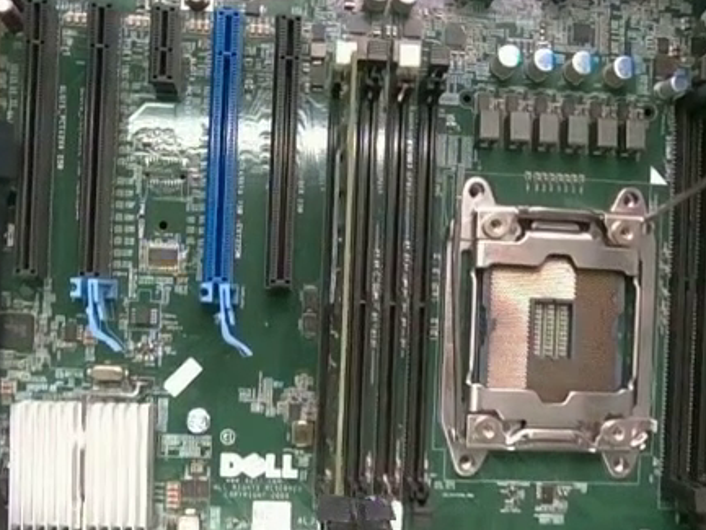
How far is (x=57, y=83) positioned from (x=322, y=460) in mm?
155

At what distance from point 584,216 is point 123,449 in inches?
6.91

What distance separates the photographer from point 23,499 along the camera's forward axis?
19.3 centimetres

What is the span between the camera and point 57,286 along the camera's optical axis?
8.26 inches

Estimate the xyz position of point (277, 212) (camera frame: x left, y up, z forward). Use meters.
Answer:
(0.025, 0.017, 0.214)

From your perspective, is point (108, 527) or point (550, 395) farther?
point (550, 395)

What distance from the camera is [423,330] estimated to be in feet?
0.726

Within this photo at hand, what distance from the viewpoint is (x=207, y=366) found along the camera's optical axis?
0.214 m

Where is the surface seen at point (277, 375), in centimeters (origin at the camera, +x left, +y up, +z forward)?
(2.6, -3.8, 21.7)

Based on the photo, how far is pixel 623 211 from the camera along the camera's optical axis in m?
0.236

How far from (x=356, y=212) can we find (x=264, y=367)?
2.41 inches

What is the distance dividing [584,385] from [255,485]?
0.393 feet

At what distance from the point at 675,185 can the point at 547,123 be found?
2.14 inches

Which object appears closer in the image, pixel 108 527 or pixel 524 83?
pixel 108 527

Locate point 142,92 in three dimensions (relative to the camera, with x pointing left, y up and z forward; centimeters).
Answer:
(7.1, 5.8, 21.9)

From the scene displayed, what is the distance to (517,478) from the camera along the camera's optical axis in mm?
224

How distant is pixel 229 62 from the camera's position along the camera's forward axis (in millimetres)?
216

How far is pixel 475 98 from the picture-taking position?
0.233 m

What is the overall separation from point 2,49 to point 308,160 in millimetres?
109

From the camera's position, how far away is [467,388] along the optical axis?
8.68 inches

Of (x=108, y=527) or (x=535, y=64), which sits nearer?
(x=108, y=527)
